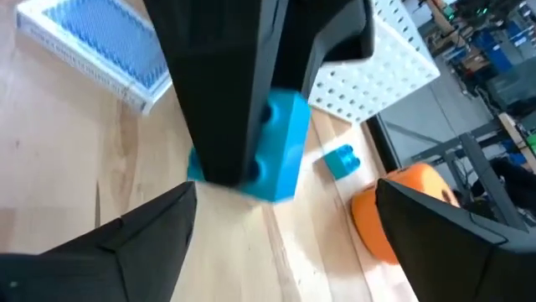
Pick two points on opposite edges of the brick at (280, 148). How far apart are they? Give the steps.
Real size ≈ 3.3 cm
Endpoints: (261, 199), (300, 95)
Apparent size = √((300 - 261)² + (199 - 95)²) = 111 px
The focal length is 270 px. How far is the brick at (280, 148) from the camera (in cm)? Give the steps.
Distance = focal length × real size / apparent size = 270 × 3.3 / 111 = 8.0 cm
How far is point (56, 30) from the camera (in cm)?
16.5
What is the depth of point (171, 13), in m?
0.068
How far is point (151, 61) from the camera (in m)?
0.198
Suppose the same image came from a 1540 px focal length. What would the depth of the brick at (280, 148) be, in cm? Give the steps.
Distance = focal length × real size / apparent size = 1540 × 3.3 / 111 = 45.8 cm
